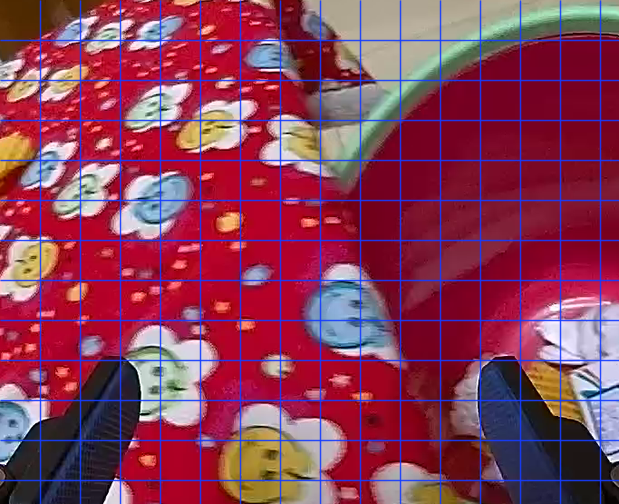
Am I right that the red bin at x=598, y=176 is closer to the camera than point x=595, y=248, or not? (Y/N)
Y

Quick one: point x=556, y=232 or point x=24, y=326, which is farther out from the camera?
point x=556, y=232

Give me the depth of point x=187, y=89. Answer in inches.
11.2 inches

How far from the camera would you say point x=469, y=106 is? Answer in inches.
11.2 inches

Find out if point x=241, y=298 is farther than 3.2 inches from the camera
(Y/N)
Y

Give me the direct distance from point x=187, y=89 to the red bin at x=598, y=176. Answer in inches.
9.8 inches

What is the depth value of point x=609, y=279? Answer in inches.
14.9 inches

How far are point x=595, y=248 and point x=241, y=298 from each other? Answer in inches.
11.4 inches

